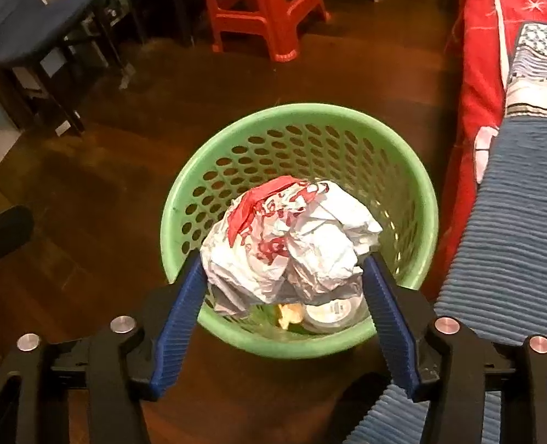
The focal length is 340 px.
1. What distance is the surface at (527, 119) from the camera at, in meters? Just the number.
0.210
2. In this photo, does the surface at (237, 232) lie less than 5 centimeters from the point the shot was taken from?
no
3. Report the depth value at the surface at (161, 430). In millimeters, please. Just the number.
595
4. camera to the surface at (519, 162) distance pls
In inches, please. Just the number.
7.7
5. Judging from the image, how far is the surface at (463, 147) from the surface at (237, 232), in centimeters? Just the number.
24.2
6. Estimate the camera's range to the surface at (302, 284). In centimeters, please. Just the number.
11.2
